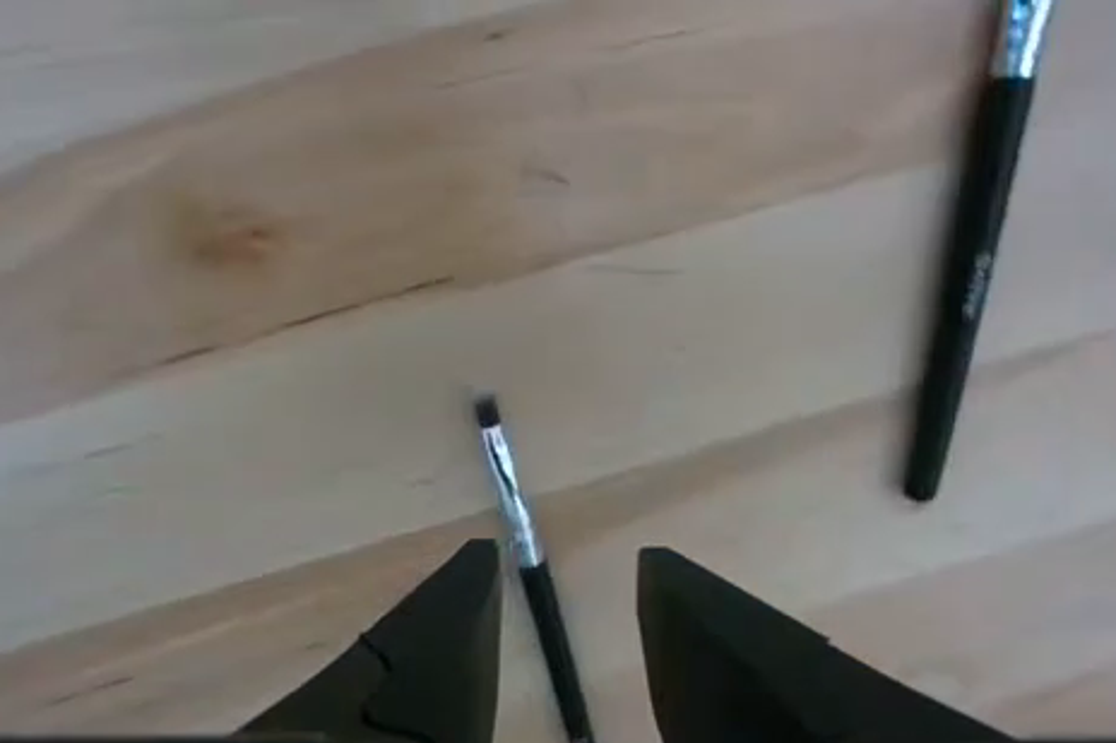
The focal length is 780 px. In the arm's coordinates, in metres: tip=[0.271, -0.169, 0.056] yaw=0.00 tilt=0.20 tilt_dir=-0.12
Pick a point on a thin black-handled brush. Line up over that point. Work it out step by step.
Thin black-handled brush: at (530, 590)
Going straight down, the gripper lands at: (504, 452)
Offset right in the picture: about 0.005 m
Offset up in the picture: about -0.030 m
Picture right, in the arm's axes = (cos(yaw), sin(yaw)) = (cos(0.00), sin(0.00)) = (1.000, 0.000)
Picture up, in the arm's axes = (-sin(yaw), cos(yaw)) = (0.000, 1.000)
Move = offset right * picture right + offset up * picture up = 0.005 * (1.000, 0.000) + (-0.030) * (0.000, 1.000) = (0.005, -0.030) m
New position = tip + move = (0.271, -0.169) + (0.005, -0.030) = (0.276, -0.199) m
Length of the move = sqrt(0.005^2 + (-0.030)^2) = 0.030 m
Lined up before the move (within 0.02 m)? 0.030 >= 0.02, so no
